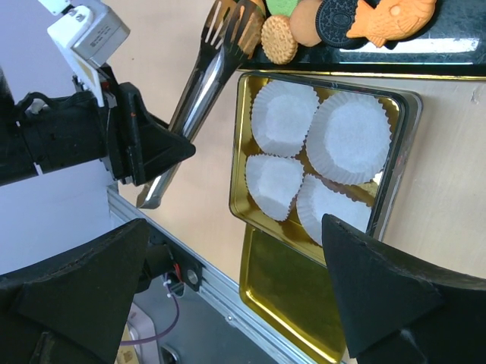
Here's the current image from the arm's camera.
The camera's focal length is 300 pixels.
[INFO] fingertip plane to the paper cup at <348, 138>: 142 mm
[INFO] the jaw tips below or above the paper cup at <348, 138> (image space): below
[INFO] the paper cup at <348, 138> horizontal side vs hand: right
